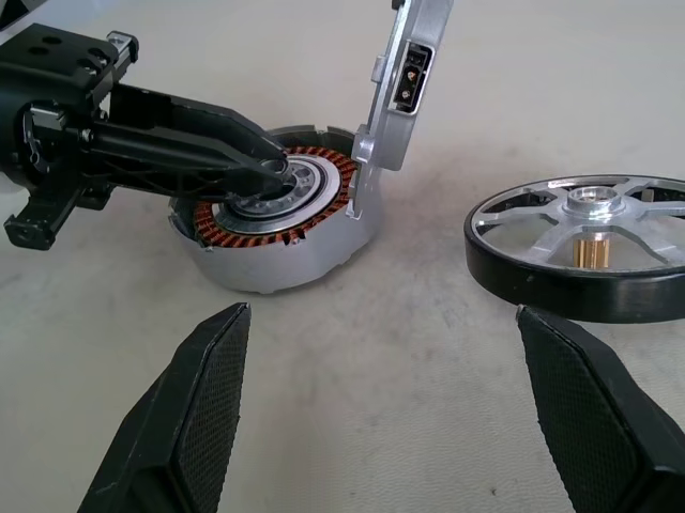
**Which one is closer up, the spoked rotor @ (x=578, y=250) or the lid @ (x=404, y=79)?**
The lid.

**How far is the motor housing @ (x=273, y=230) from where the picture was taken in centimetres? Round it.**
~16 centimeters.

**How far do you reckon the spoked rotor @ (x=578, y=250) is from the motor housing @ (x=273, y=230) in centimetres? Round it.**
~10 centimeters.

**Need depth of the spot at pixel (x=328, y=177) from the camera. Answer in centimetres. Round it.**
~17 centimeters.

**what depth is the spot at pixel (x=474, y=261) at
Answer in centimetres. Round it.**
~14 centimeters.

